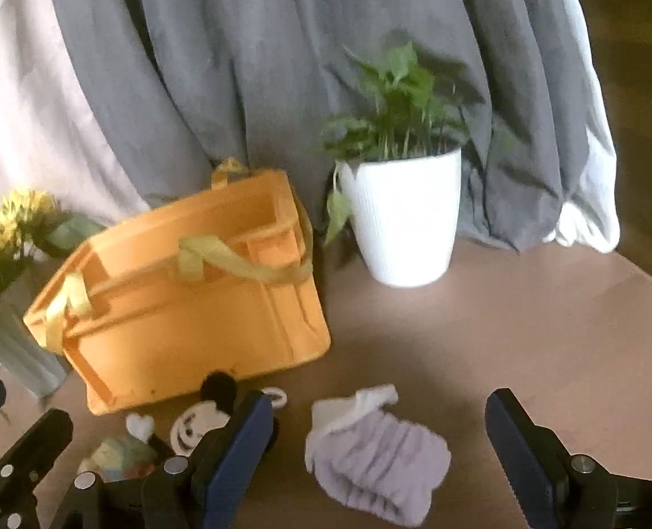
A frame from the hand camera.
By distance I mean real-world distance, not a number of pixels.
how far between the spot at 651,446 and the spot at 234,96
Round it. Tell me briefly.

Straight line: 58 centimeters.

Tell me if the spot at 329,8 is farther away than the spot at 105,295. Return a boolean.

True

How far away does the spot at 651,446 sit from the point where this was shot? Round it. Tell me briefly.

Depth: 15 centimeters.

